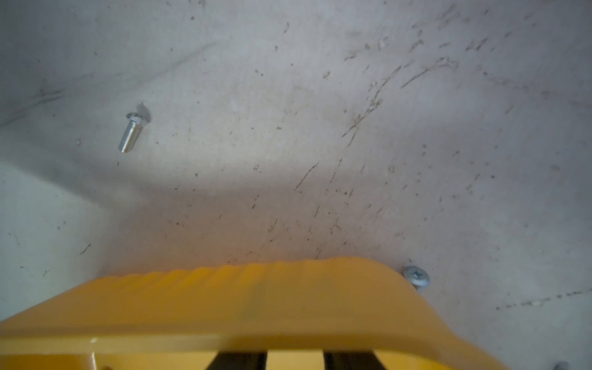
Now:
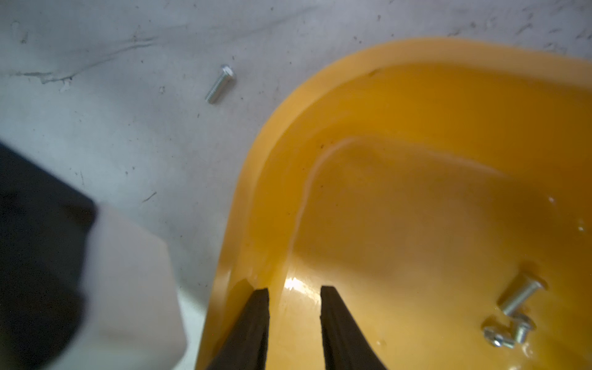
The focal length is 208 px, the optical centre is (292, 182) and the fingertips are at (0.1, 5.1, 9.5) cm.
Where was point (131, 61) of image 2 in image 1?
[43, 116]
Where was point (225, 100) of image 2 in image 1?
[142, 146]
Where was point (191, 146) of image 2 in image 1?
[116, 194]
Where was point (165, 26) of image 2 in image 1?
[70, 77]
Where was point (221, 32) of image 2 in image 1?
[126, 78]
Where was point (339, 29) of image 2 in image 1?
[240, 63]
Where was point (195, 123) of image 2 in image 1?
[116, 171]
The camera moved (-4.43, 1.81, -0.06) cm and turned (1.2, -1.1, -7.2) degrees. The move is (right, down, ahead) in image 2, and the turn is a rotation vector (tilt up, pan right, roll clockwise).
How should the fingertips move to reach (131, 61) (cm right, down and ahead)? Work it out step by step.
Match in image 1: (43, 116)
Lens distortion: small
Without the rotation = (43, 116) rotated by (-1.2, 1.1, 7.2) degrees = (64, 93)
Shift in x = 64 - 131 = -67 px
Pixels from centre = 64 - 292 = -228 px
Depth = (focal length · move right - pixels from centre · move ahead) / shift = (208 · (-4.43) - (-228) · (-0.06)) / (-67) = (-921.44 - 13.68) / (-67) = -935.12 / (-67) = 14.0 cm
Right of the camera ≈ -10.9 cm
Down from the camera ≈ -7.6 cm
From the fingertips = (right, down, depth) - fingertips = (-10.9, -7.6, 14.0) - (0.1, 5.1, 9.5) = (-11.0, -12.7, 4.5) cm
Between the fingers? no
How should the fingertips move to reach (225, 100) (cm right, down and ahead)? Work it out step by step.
Match in image 1: (142, 146)
Lens distortion: small
Without the rotation = (142, 146) rotated by (-1.2, 1.1, 7.2) degrees = (154, 133)
Shift in x = 154 - 225 = -71 px
Pixels from centre = 154 - 292 = -138 px
Depth = (focal length · move right - pixels from centre · move ahead) / shift = (208 · (-4.43) - (-138) · (-0.06)) / (-71) = (-921.44 - 8.28) / (-71) = -929.72 / (-71) = 13.1 cm
Right of the camera ≈ -4.2 cm
Down from the camera ≈ -4.8 cm
From the fingertips = (right, down, depth) - fingertips = (-4.2, -4.8, 13.1) - (0.1, 5.1, 9.5) = (-4.3, -9.9, 3.6) cm
Between the fingers? no
